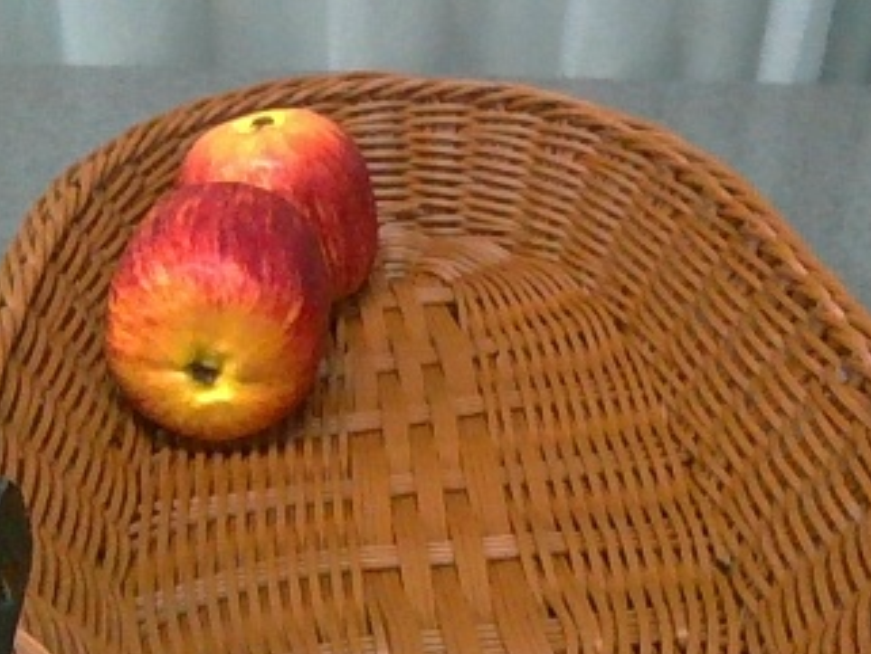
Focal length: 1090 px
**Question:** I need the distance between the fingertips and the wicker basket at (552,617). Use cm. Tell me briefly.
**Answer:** Roughly 18.3 centimetres.

